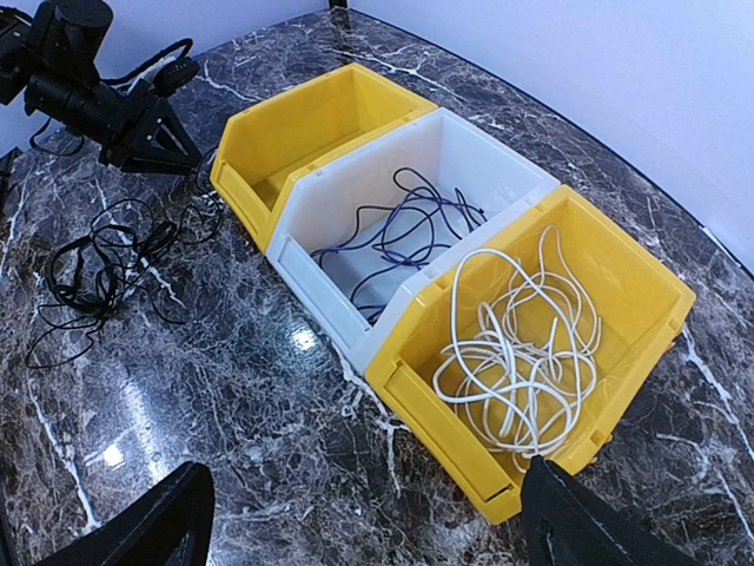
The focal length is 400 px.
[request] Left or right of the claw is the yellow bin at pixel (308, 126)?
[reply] It's left for the yellow bin at pixel (308, 126).
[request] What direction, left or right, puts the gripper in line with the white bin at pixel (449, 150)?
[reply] Right, I think.
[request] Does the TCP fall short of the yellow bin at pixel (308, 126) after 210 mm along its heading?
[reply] yes
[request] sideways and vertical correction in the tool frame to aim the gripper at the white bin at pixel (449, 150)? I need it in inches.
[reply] Go 2.7 in right and 2.0 in up.
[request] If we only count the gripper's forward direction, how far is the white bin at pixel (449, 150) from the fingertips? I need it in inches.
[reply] Approx. 10.8 in.
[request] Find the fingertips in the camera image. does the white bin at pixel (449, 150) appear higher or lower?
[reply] In the camera image, the white bin at pixel (449, 150) appears higher than the fingertips.
